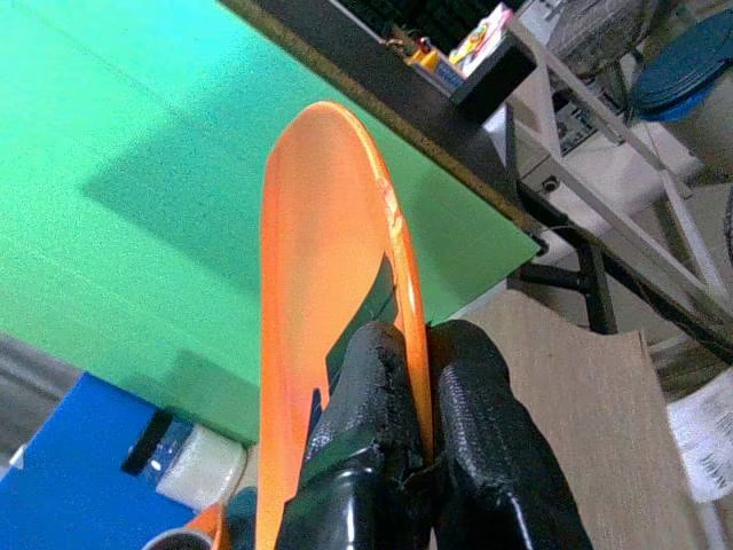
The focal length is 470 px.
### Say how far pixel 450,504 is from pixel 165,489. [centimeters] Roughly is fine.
That's roughly 75 centimeters.

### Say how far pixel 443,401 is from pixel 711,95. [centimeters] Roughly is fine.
That's roughly 120 centimeters.

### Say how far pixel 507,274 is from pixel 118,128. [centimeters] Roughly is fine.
That's roughly 34 centimeters.

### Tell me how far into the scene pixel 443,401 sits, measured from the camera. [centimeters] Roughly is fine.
7 centimeters, roughly.

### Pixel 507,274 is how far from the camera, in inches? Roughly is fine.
Depth: 16 inches.

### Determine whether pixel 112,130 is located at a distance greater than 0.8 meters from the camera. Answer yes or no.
No.

